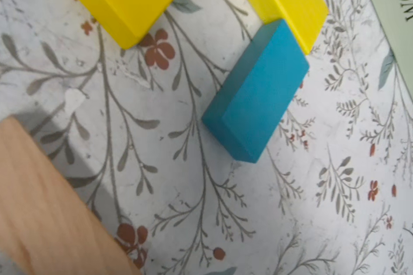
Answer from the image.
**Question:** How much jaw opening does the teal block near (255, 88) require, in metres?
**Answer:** 0.033 m

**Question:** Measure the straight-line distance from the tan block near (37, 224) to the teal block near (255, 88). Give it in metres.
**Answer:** 0.101 m

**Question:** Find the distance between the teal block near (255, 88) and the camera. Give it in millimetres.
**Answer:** 133 mm

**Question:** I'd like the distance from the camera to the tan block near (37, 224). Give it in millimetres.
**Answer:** 92 mm

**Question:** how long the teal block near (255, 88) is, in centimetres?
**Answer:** 6.3 cm

